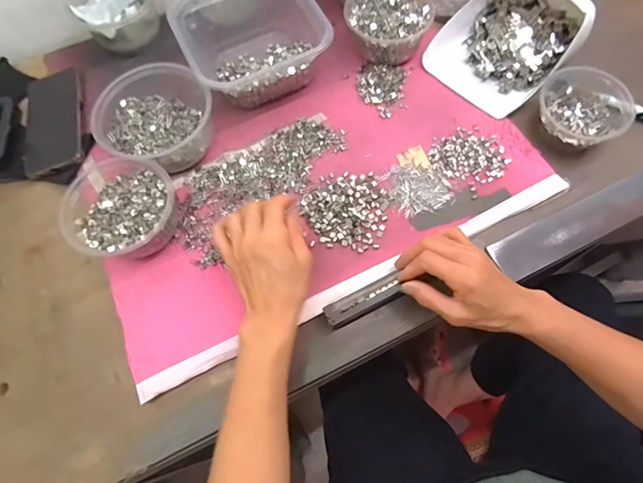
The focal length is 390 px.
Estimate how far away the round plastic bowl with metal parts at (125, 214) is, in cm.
44.0
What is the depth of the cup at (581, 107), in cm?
48.9
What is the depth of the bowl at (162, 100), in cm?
48.4
